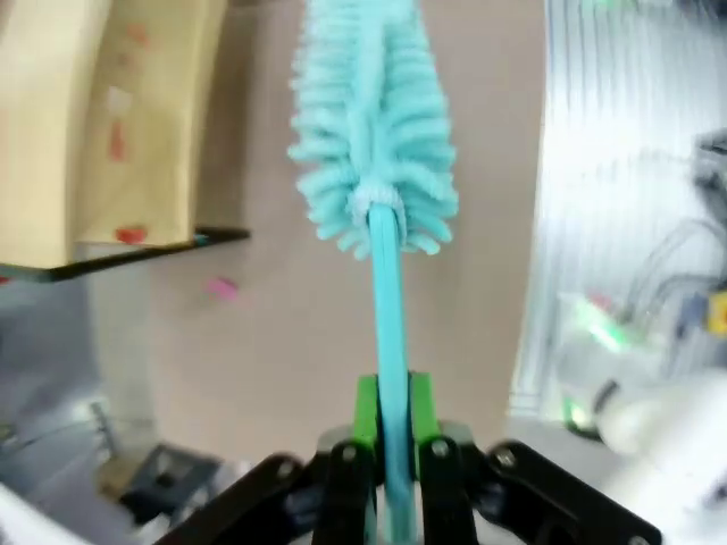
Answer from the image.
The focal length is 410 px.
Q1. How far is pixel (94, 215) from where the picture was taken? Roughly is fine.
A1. 434 mm

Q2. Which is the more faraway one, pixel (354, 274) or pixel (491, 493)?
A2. Pixel (354, 274)

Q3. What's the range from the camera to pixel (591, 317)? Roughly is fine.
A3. 635 mm

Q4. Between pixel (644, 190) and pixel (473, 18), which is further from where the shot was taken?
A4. Pixel (644, 190)

